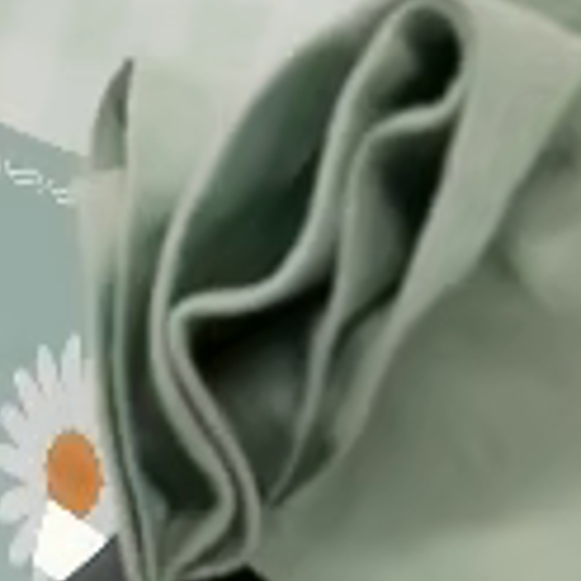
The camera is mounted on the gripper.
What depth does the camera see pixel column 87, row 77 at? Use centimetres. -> 49.7 cm
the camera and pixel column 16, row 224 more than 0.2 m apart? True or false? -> true
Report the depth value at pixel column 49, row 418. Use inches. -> 19.8 in
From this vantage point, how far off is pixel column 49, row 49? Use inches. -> 20.3 in
